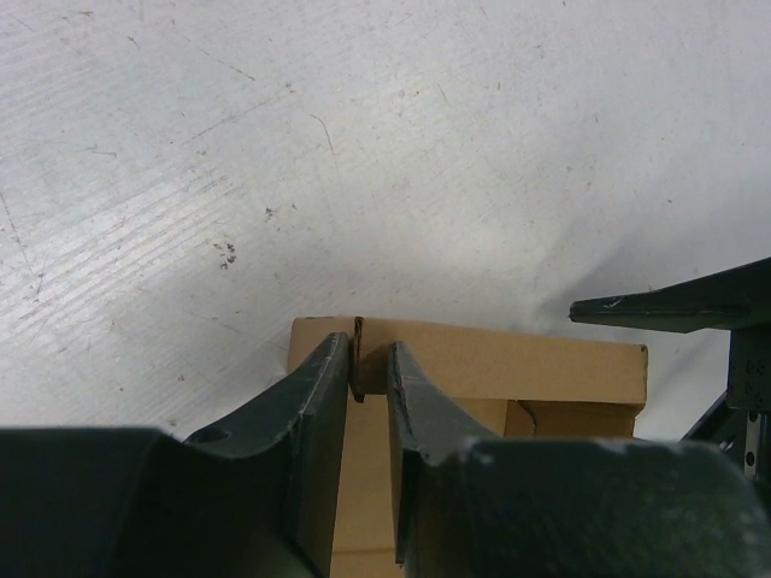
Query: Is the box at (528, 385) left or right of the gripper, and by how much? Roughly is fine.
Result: Estimate: 0.06 metres right.
